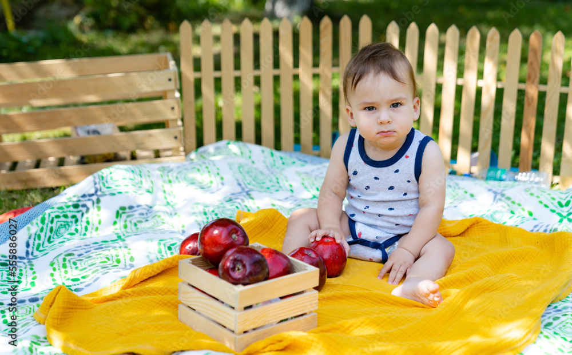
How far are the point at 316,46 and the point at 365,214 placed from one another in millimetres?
7379

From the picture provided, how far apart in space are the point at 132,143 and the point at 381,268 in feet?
9.03

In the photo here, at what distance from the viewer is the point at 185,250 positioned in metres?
2.78

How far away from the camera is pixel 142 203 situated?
12.3 feet

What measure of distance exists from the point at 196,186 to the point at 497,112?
4257mm

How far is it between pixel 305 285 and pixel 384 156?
1.04 meters

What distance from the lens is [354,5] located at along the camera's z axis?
45.6 feet

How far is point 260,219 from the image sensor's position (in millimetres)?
3365

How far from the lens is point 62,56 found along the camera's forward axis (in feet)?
28.7

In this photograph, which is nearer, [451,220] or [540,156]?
[451,220]

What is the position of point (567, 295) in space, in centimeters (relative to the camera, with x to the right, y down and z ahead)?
(139, 59, 262)

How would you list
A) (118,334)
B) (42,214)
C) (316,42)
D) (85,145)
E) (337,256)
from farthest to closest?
(316,42), (85,145), (42,214), (337,256), (118,334)

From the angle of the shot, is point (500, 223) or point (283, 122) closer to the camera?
point (500, 223)

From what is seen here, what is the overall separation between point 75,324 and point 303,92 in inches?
136

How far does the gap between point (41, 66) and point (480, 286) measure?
3941 millimetres

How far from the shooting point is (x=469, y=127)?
491 centimetres

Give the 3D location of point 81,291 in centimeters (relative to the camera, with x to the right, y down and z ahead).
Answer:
(-106, 59, 275)

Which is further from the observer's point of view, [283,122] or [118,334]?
[283,122]

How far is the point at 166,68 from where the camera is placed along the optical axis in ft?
16.5

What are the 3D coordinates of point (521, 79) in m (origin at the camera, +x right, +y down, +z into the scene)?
(3.48, -1.44, 7.82)

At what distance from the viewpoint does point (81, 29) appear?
10523mm

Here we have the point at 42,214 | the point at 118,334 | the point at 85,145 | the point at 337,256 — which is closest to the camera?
the point at 118,334

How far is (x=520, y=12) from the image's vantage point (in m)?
12.1
